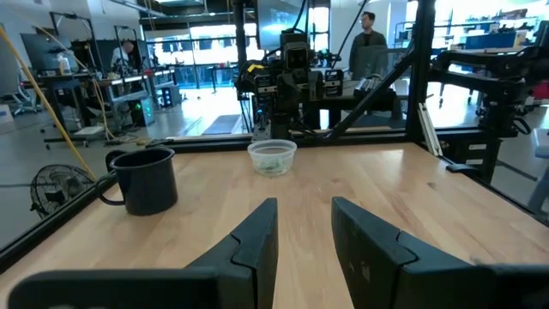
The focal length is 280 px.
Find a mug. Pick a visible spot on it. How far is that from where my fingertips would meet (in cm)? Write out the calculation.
Where the fingertips would meet: pixel (302, 205), depth: about 11.0 cm
Mug: pixel (144, 179), depth: about 44.2 cm
Forward = object depth - fingertip depth = 44.2 - 11.0 = 33.2 cm
Right of the fingertips: about -22.2 cm
Down from the fingertips: about 1.7 cm
Straight-line distance = sqrt(forward^2 + right^2 + down^2) = sqrt(33.2^2 + (-22.2)^2 + 1.7^2) = 40.0 cm
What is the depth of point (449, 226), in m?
0.388
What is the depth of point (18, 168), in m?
3.206
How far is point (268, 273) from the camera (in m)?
0.077
